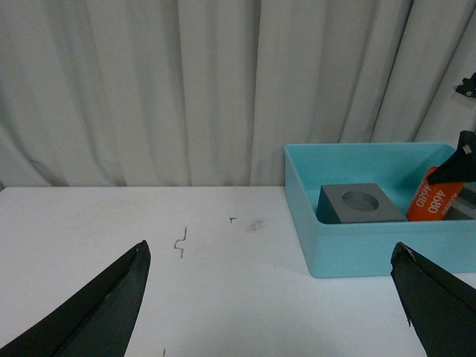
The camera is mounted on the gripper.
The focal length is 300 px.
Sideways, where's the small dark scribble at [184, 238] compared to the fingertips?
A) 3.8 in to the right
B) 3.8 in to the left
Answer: B
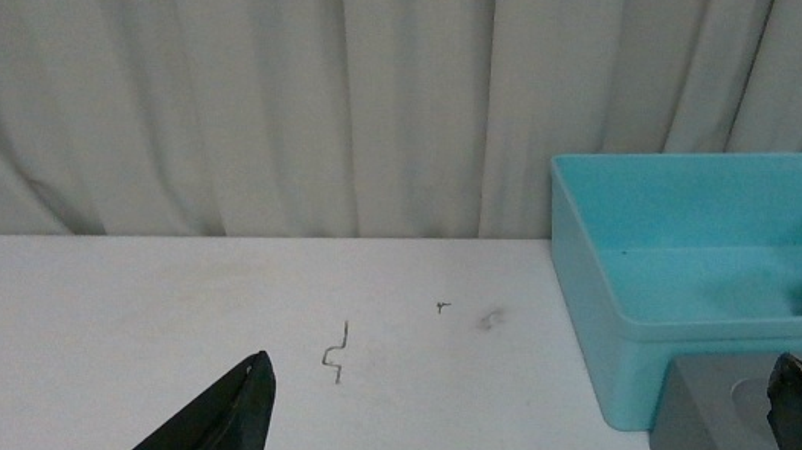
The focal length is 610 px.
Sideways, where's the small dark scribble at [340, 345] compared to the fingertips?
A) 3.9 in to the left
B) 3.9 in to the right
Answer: A
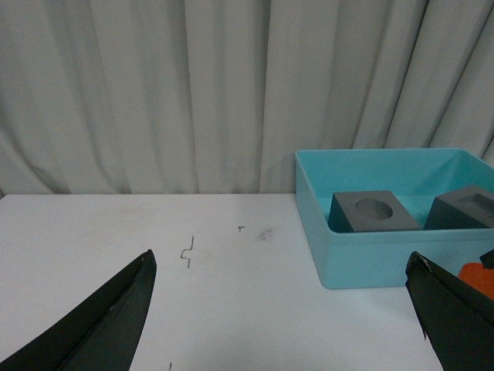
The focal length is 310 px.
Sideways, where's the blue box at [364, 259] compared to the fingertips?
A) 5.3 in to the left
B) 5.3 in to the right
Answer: B
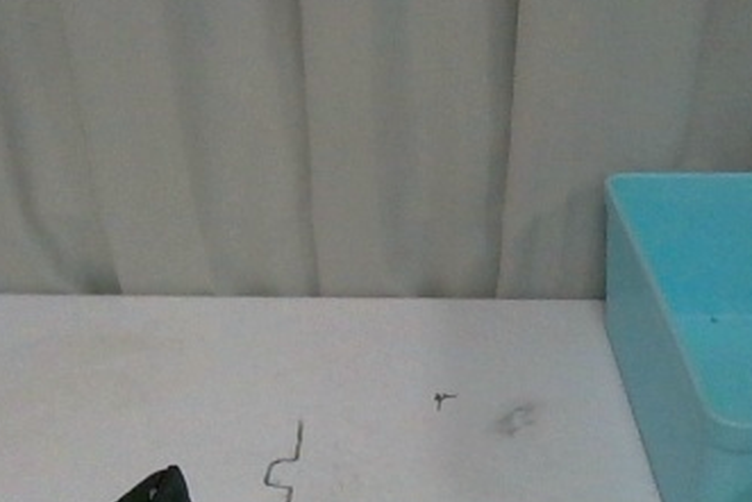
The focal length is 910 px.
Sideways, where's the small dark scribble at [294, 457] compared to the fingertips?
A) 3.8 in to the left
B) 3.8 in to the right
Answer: A
